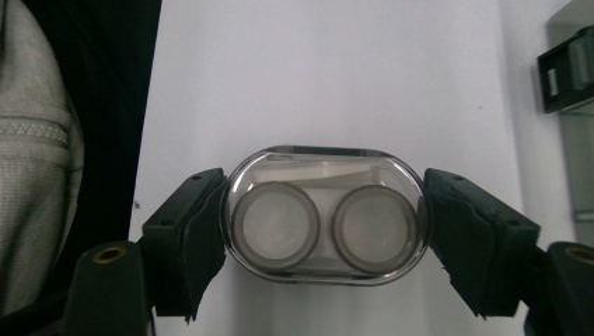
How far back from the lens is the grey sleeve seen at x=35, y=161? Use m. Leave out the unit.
0.144
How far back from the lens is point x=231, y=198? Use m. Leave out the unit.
0.079
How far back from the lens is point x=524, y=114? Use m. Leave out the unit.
0.140
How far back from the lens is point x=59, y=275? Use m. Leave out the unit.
0.167
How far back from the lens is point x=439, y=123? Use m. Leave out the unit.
0.136
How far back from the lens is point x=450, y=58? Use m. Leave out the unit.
0.143
